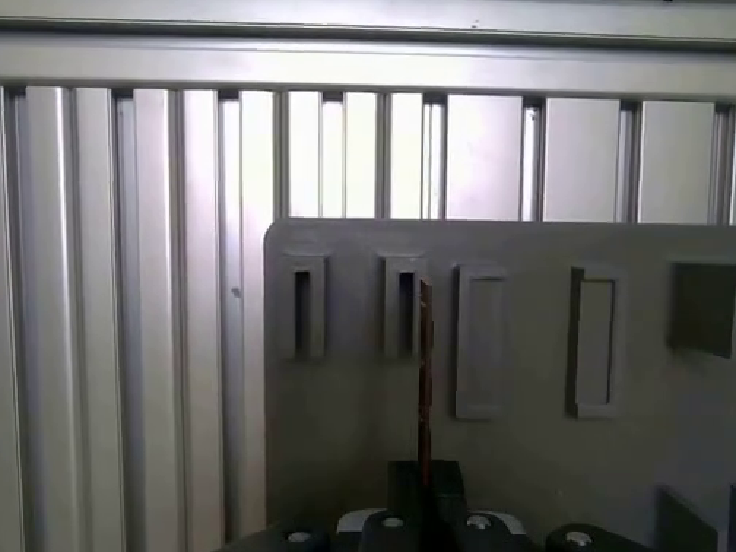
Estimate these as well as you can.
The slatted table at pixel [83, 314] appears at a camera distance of 22 centimeters.
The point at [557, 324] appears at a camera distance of 22 centimeters.
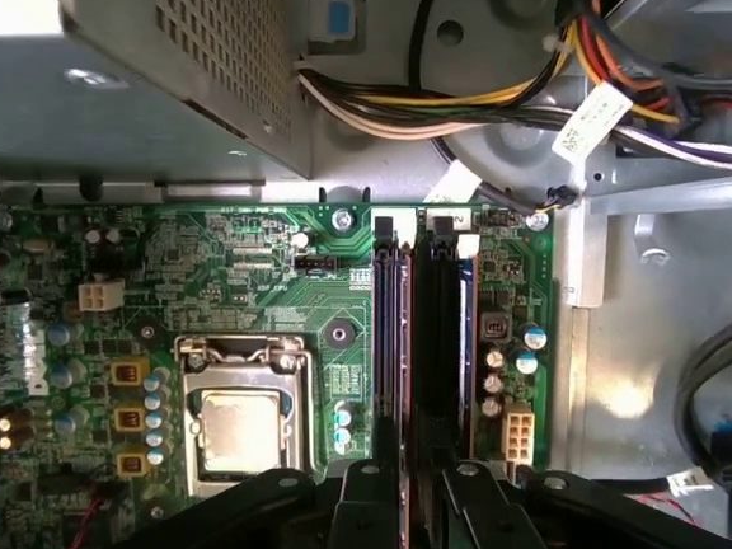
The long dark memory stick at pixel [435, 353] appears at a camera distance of 17 centimeters.
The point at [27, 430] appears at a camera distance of 20 centimeters.
